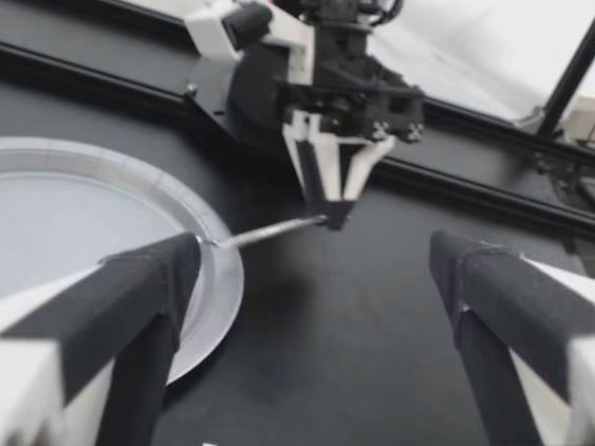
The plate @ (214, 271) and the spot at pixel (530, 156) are 45.5 cm apart.
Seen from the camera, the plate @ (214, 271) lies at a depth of 49.0 cm.
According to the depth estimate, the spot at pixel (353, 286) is 52.5 cm from the camera.
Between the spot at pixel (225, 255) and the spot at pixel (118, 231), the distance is 7.9 cm.
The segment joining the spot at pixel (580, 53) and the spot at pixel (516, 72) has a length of 13.5 cm.
